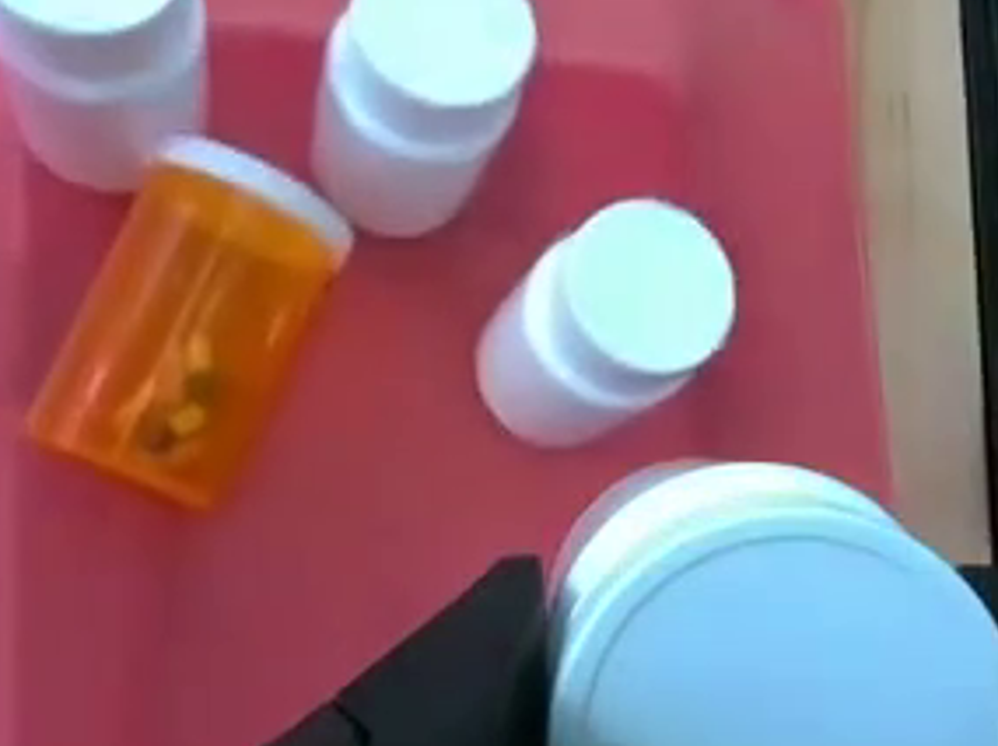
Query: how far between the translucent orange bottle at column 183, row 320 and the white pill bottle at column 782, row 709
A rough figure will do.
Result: roughly 7 inches
